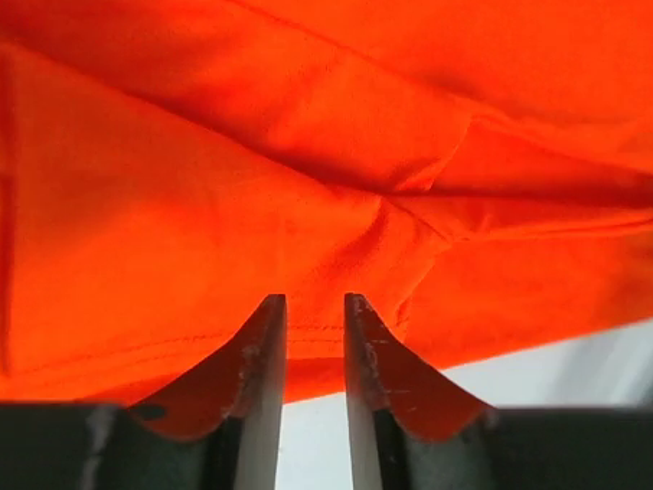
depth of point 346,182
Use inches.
roughly 8.2 inches
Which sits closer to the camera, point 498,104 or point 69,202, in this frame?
point 69,202
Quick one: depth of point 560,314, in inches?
roughly 14.7 inches
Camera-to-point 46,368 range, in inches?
roughly 6.5 inches
